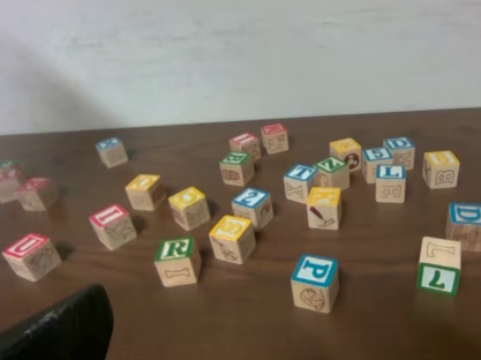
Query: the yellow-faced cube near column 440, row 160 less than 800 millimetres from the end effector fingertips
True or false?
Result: true
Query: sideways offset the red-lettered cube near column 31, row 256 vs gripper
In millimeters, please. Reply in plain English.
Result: For the red-lettered cube near column 31, row 256: 243 millimetres left.
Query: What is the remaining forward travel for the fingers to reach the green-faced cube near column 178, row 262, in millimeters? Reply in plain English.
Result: Roughly 186 millimetres.
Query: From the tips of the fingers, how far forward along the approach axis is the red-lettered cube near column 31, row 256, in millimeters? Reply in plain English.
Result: The red-lettered cube near column 31, row 256: 206 millimetres.
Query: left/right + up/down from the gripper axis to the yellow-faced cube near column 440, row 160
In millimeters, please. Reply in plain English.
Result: The alignment correction needed for the yellow-faced cube near column 440, row 160 in the gripper frame is 153 millimetres right and 77 millimetres down.
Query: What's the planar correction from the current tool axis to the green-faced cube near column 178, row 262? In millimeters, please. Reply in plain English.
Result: The sideways and vertical offset from the gripper's axis to the green-faced cube near column 178, row 262 is 101 millimetres left and 122 millimetres down.
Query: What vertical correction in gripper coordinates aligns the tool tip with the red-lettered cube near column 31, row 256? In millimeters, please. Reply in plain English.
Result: The gripper's vertical error to the red-lettered cube near column 31, row 256, expressed in its own frame, is 133 millimetres down.
